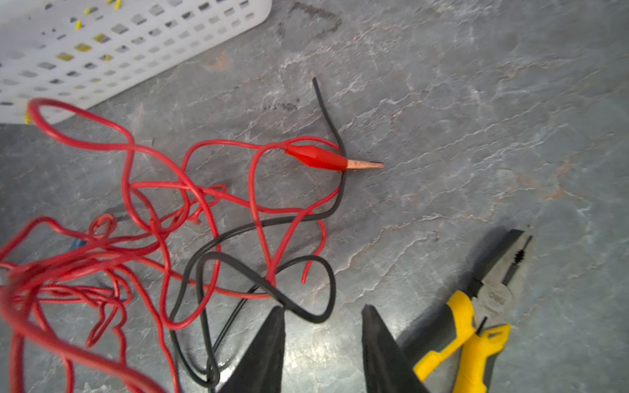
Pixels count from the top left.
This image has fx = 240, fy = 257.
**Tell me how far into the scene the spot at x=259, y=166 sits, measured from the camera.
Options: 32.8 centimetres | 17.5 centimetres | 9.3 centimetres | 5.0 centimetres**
17.5 centimetres

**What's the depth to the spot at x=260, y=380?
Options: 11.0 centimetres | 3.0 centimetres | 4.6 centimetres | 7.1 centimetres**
7.1 centimetres

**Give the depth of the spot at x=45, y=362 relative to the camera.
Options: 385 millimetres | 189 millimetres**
189 millimetres

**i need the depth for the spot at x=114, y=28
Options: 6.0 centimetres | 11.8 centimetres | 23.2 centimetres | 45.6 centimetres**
11.8 centimetres

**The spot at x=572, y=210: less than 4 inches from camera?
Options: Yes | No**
No

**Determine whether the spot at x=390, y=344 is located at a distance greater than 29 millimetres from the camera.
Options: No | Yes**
Yes

